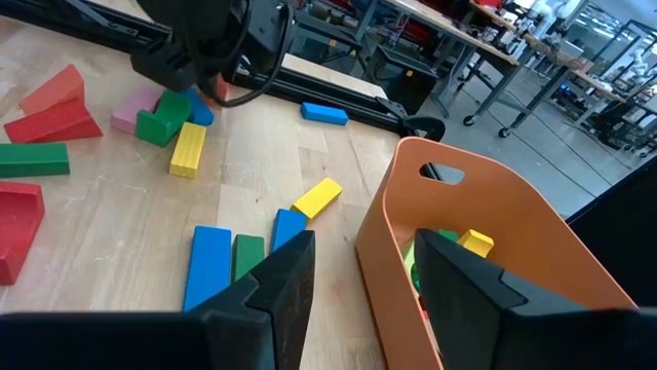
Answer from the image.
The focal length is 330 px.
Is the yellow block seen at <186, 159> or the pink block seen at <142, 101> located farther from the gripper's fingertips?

The pink block.

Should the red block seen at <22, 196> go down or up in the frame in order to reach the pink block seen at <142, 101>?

Up.

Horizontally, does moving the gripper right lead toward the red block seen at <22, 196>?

No.

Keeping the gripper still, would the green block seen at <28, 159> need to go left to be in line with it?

No.

